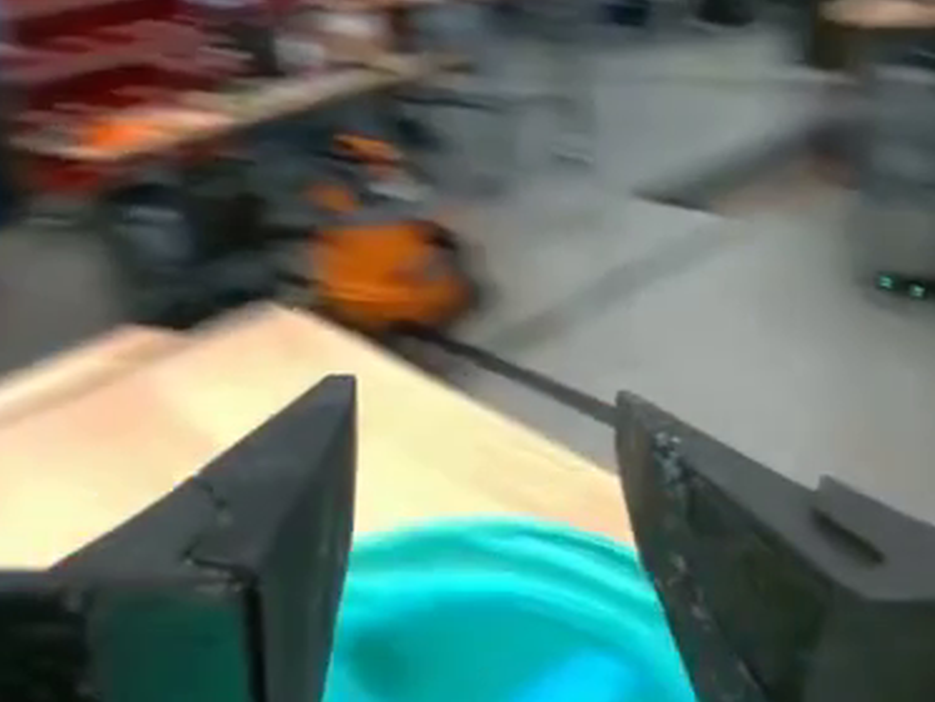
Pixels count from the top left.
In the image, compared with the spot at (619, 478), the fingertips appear higher.
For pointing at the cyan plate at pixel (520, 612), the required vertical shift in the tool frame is down.
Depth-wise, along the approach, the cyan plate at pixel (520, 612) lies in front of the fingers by 7.9 cm.
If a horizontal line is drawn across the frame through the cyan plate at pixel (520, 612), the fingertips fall above it.
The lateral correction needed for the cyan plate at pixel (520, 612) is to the right.
